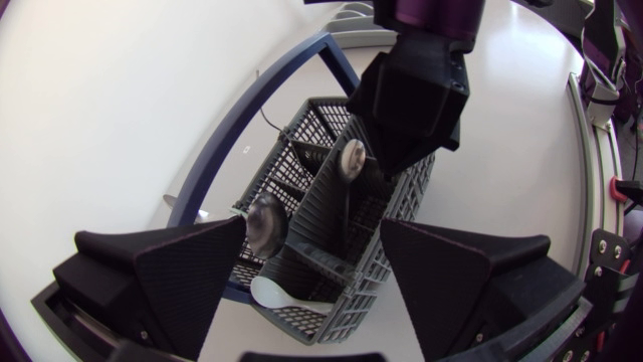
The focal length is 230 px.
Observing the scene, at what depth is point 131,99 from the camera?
468 millimetres

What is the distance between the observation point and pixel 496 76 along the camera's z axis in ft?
0.923

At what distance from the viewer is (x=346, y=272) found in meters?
0.172

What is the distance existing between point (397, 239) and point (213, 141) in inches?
4.34

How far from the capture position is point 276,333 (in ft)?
0.806

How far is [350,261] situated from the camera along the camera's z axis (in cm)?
23.7

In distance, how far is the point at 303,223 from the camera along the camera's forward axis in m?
0.204

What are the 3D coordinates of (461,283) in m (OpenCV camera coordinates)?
(0.041, 0.033, 0.047)

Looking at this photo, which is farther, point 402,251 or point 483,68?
point 483,68

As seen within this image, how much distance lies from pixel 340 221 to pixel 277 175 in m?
0.089

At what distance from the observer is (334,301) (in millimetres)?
238

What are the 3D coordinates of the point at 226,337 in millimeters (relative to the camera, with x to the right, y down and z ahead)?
(-137, 277, 268)

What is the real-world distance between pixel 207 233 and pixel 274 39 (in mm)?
881

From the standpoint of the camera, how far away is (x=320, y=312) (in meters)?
0.182

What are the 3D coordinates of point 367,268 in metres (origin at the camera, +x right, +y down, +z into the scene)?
(0.040, 0.075, 0.148)

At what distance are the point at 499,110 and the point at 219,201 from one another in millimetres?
543

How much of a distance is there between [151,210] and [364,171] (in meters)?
0.676

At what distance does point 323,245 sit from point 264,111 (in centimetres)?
40.3

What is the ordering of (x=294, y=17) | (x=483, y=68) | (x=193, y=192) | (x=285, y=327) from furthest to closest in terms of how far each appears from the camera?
(x=294, y=17) > (x=483, y=68) > (x=285, y=327) > (x=193, y=192)

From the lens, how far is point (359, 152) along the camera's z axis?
204mm

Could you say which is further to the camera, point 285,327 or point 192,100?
point 192,100

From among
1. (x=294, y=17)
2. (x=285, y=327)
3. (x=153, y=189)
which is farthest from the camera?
(x=294, y=17)

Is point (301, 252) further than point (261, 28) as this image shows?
No
